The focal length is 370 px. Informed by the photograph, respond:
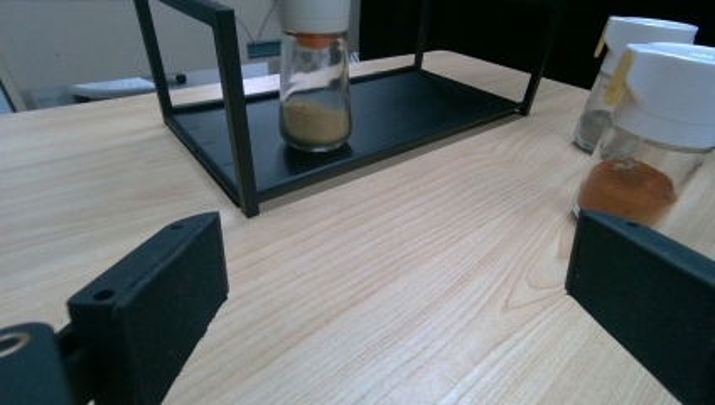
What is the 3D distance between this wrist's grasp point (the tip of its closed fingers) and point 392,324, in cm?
12.7

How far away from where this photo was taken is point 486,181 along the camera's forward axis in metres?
0.367

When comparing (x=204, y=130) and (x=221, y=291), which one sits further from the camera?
(x=204, y=130)

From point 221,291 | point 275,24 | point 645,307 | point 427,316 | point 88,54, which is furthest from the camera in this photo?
point 275,24

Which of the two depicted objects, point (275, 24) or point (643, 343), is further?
point (275, 24)

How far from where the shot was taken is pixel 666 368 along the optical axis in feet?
0.233

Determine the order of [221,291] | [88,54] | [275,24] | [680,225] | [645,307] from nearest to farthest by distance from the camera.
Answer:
[645,307]
[221,291]
[680,225]
[88,54]
[275,24]

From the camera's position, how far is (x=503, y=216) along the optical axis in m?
0.318

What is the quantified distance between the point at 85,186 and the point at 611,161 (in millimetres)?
439

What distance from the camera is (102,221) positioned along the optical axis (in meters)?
0.285

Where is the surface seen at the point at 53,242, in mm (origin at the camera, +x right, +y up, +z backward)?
(-221, -28, -264)

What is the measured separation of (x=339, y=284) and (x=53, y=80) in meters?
1.620

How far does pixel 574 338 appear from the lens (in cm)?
22.0

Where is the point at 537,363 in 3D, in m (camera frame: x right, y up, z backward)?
(0.101, -0.090, -0.205)

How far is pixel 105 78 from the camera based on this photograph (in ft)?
4.638

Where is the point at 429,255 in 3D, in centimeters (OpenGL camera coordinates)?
(5.3, -3.9, -27.3)

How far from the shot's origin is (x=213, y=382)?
0.614 ft

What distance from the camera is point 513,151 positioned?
0.426 meters

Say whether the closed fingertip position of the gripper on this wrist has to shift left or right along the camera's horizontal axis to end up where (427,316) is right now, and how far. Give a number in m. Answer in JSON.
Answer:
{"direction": "right", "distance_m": 0.034}

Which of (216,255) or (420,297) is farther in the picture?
(420,297)

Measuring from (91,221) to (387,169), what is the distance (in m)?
0.259

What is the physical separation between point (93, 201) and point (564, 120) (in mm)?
569

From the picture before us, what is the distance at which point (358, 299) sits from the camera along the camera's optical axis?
236 mm

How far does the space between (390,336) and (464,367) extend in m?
0.044

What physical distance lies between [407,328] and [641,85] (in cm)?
22.2

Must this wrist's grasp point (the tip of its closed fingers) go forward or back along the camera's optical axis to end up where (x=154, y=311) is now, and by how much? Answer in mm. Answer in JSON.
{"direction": "back", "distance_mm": 48}

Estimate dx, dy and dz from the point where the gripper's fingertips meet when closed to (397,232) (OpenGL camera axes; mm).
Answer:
(22, -15, -180)
